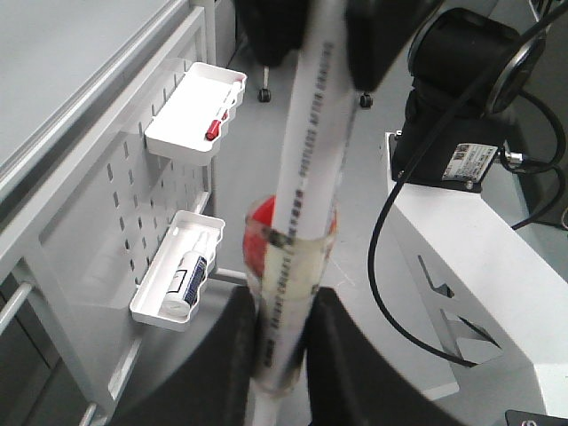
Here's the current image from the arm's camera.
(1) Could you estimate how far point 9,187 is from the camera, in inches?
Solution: About 12.0 in.
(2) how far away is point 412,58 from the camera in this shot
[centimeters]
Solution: Around 40.1 cm.
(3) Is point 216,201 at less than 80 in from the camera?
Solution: Yes.
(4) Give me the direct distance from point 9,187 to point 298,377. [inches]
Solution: I get 10.7 in.
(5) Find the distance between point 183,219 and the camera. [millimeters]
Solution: Point 183,219 sits about 738 mm away.
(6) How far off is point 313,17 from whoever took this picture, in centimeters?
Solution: Somewhere near 8.6 cm.
